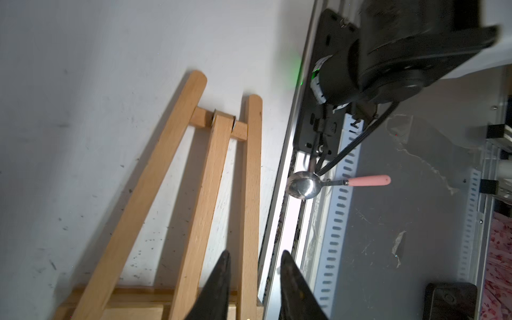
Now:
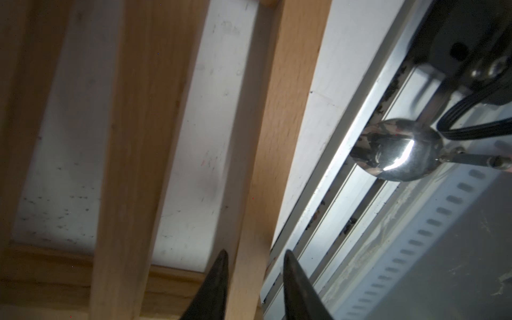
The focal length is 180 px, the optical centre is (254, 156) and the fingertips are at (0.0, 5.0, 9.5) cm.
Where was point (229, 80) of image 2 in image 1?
[228, 167]
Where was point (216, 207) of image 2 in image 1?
[225, 233]
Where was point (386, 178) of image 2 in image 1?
[304, 199]
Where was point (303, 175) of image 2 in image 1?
[266, 206]
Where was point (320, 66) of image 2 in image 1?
[262, 156]
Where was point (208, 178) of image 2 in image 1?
[220, 215]
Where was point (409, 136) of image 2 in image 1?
[308, 178]
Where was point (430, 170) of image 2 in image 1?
[319, 190]
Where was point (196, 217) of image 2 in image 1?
[214, 242]
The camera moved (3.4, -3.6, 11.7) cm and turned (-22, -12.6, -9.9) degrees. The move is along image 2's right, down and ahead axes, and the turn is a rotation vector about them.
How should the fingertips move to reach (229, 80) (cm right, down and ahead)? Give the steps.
Match in image 1: (228, 167)
Lens distortion: small
Corrected for the turn = (228, 167) rotated by (22, 12.6, 9.9) degrees = (272, 95)
Shift in x = 272 - 229 = 43 px
Pixels from centre = 272 - 254 = 18 px
Depth = (focal length * move right - pixels from centre * move ahead) / shift = (180 * 3.4 - 18 * 11.7) / 43 = (612 - 210.6) / 43 = 401.4 / 43 = 9.3 cm
Right of the camera ~ -1.3 cm
Down from the camera ~ -3.7 cm
Offset = (right, down, depth) - fingertips = (-1.3, -3.7, 9.3) - (0.0, 5.0, 9.5) = (-1.3, -8.7, -0.2) cm
Between the fingers? no
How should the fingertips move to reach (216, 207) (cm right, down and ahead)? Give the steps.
Match in image 1: (225, 233)
Lens distortion: small, but non-square pixels can throw off triangulation
Estimated depth ~ 12.1 cm
Right of the camera ~ -2.5 cm
Down from the camera ~ 3.2 cm
Offset = (right, down, depth) - fingertips = (-2.5, 3.2, 12.1) - (0.0, 5.0, 9.5) = (-2.5, -1.8, 2.6) cm
Between the fingers? no
